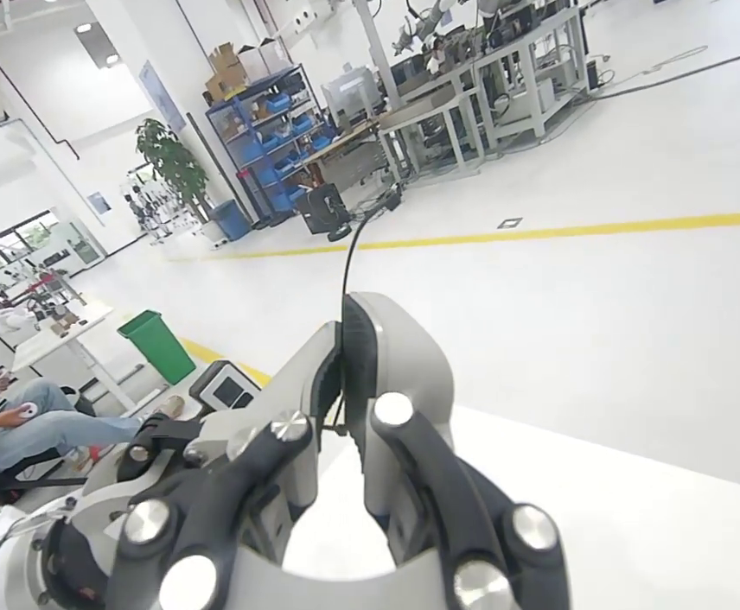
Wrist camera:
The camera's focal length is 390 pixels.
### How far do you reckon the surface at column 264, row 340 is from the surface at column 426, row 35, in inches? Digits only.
115.1

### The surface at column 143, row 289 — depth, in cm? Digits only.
476.6

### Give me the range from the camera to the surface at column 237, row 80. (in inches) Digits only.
163.3

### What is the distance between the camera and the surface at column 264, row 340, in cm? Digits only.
245.7

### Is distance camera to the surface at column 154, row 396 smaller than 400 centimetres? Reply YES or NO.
YES

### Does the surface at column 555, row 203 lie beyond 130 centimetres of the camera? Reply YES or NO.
YES

